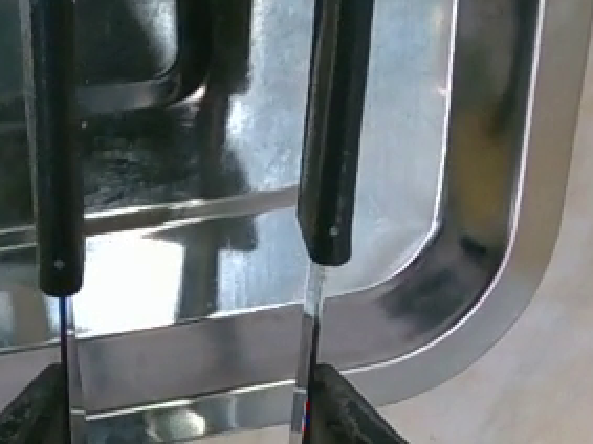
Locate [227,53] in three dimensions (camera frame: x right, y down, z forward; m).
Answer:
(-0.012, -0.028, 0.151)

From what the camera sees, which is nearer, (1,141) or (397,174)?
(1,141)

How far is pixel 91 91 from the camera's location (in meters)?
0.147

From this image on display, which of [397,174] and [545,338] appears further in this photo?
[545,338]

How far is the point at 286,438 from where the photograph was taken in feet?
0.632

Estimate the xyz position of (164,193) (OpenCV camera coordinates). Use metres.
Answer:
(-0.024, -0.005, 0.159)

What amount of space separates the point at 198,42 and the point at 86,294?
0.050m

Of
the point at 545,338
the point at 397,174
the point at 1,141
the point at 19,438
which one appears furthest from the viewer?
the point at 545,338

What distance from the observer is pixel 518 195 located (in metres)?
0.169

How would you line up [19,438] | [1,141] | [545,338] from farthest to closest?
[545,338], [1,141], [19,438]

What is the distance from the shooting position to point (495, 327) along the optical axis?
7.09 inches

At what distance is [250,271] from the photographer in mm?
171

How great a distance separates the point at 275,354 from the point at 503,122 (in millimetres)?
61

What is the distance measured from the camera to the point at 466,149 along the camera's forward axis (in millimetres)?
170

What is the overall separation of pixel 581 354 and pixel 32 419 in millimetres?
137

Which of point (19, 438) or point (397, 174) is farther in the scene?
point (397, 174)

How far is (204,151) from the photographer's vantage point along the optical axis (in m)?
0.158

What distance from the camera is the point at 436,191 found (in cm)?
17.5

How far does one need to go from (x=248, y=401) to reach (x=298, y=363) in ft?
0.042

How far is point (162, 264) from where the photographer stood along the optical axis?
0.165 metres

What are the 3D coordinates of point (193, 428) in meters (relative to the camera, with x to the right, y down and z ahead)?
(-0.020, 0.041, 0.176)

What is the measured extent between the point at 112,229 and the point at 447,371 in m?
0.072
